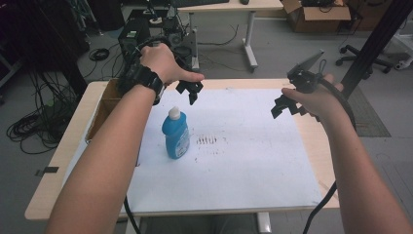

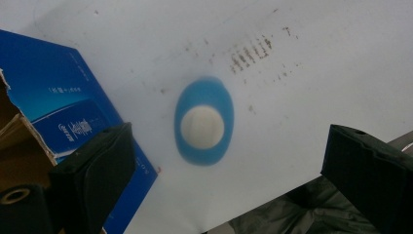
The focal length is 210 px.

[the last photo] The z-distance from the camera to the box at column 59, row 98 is 24 centimeters.
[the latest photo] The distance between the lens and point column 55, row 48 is 28 centimeters.
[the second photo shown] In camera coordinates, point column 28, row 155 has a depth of 27 centimeters.
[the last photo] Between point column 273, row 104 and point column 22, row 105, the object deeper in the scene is point column 273, row 104.
